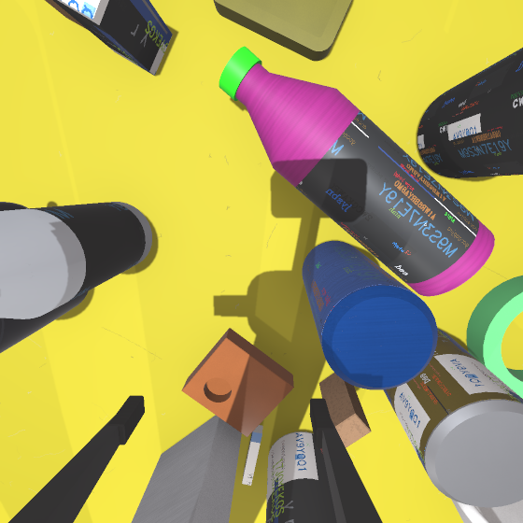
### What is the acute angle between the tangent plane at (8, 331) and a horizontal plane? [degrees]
90°

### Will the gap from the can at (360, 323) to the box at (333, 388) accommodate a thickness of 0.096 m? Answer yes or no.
no

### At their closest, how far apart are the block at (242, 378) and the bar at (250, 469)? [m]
0.005 m

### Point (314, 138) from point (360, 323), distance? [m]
0.113 m

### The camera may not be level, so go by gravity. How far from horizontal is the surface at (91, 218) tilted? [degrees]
90°

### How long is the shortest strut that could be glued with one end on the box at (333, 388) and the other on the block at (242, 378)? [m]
0.026 m

